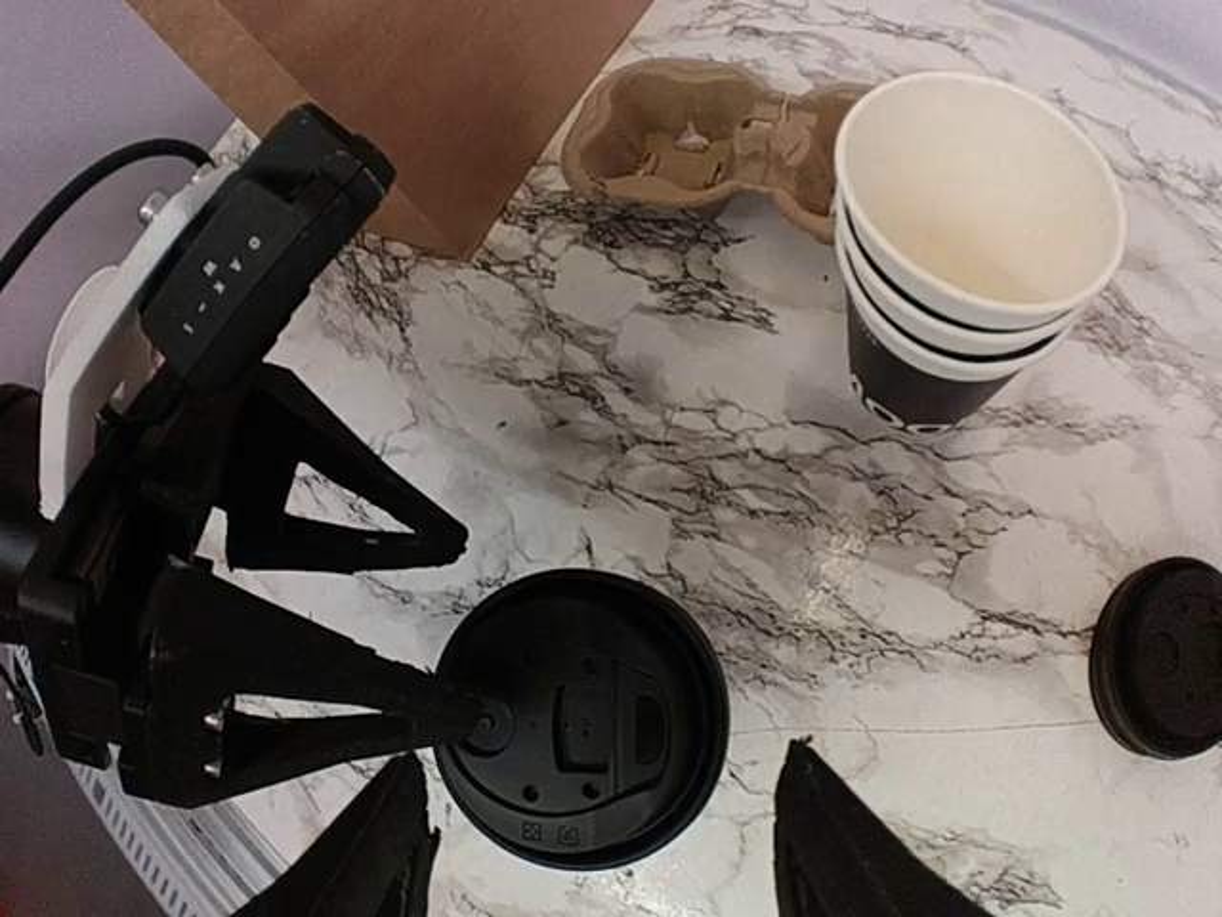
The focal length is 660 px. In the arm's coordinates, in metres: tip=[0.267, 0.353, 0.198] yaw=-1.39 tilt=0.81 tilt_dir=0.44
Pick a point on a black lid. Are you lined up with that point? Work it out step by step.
Black lid: pixel (583, 717)
Going straight down, the gripper lands at: (670, 739)
Offset right in the image ≈ -0.022 m
Offset up in the image ≈ 0.005 m
Image right, in the arm's axes = (cos(yaw), sin(yaw)) = (cos(-1.39), sin(-1.39)) = (0.180, -0.984)
Image up, in the arm's axes = (-sin(yaw), cos(yaw)) = (0.984, 0.180)
Move = offset right × image right + offset up × image up = -0.022 × (0.180, -0.984) + 0.005 × (0.984, 0.180) = (0.001, 0.023) m
Goal = tip + move = (0.267, 0.353) + (0.001, 0.023) = (0.268, 0.376) m
Distance to move = √(0.001² + 0.023²) = 0.023 m
Lined up (within 0.02 m)? 0.023 ≥ 0.02, so no
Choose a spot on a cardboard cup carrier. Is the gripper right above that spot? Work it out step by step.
Cardboard cup carrier: pixel (707, 127)
Going straight down, the gripper lands at: (670, 739)
Offset right in the image ≈ 0.022 m
Offset up in the image ≈ 0.302 m
Image right, in the arm's axes = (cos(yaw), sin(yaw)) = (cos(-1.39), sin(-1.39)) = (0.180, -0.984)
Image up, in the arm's axes = (-sin(yaw), cos(yaw)) = (0.984, 0.180)
Move = offset right × image right + offset up × image up = 0.022 × (0.180, -0.984) + 0.302 × (0.984, 0.180) = (0.301, 0.033) m
Goal = tip + move = (0.267, 0.353) + (0.301, 0.033) = (0.568, 0.386) m
Distance to move = √(0.301² + 0.033²) = 0.303 m
Lined up (within 0.02 m)? 0.303 ≥ 0.02, so no
